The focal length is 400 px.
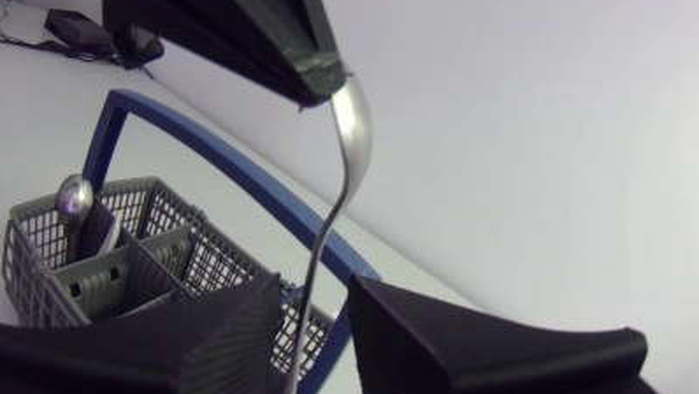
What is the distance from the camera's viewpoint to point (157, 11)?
0.09m

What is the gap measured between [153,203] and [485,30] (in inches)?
22.46

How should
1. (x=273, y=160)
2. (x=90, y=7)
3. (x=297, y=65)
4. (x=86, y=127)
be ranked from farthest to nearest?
(x=90, y=7) → (x=273, y=160) → (x=86, y=127) → (x=297, y=65)

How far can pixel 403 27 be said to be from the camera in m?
0.66

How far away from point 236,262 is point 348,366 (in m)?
0.20

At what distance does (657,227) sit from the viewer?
557 millimetres

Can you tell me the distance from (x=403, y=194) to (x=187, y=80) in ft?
1.83

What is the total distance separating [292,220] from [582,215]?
604mm

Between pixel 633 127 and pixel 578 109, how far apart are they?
10.8cm

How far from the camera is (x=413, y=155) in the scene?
0.70 m

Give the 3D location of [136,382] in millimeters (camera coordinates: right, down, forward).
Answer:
(-24, 21, 37)

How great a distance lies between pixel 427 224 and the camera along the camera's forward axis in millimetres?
717

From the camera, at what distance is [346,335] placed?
0.626 feet

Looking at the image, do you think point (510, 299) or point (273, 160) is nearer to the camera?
point (510, 299)

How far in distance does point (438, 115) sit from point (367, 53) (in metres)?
0.17

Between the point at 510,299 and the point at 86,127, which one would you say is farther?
the point at 510,299

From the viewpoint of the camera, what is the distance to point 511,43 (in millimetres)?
597

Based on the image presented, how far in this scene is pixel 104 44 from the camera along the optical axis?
0.85 m

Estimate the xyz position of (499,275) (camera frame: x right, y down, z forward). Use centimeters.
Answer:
(27.5, 14.3, 68.4)

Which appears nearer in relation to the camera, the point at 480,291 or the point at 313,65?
the point at 313,65

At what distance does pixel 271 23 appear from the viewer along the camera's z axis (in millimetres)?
80

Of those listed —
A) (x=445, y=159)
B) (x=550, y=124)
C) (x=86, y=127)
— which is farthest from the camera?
(x=445, y=159)

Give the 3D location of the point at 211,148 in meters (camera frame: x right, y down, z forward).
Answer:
(-0.072, -0.025, 0.201)
